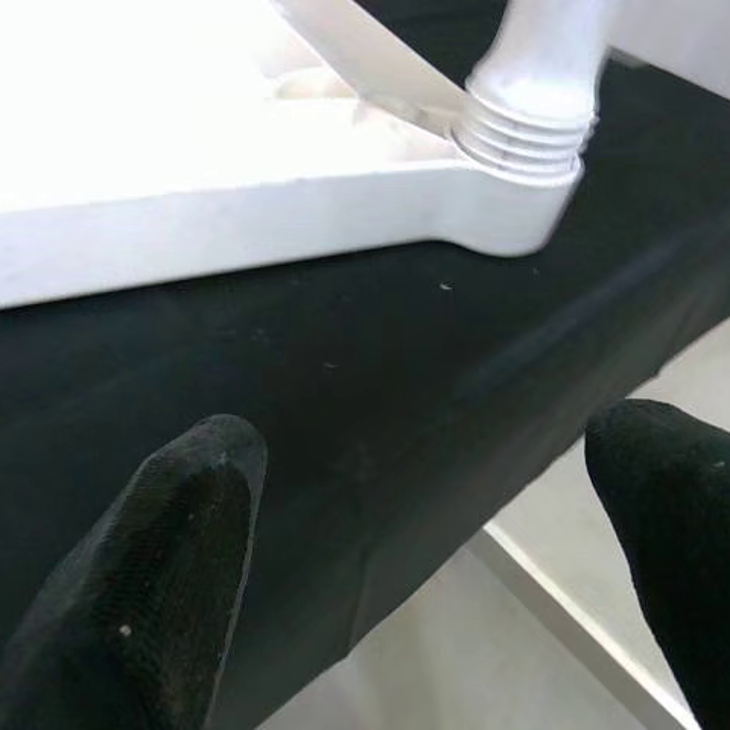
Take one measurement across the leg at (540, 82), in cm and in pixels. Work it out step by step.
Real size ≈ 5.2 cm
Edge pixels: (477, 67), (597, 96)
Size in the image = sqrt((597 - 477)^2 + (96 - 67)^2) = 123 px
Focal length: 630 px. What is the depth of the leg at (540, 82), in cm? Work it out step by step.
Distance = focal length * real size / size in the image = 630 * 5.2 / 123 = 26.6 cm
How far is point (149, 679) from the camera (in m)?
0.061
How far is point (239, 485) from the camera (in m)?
0.087
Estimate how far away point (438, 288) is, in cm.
29.3
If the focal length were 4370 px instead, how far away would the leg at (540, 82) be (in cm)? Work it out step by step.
Distance = focal length * real size / size in the image = 4370 * 5.2 / 123 = 184.7 cm
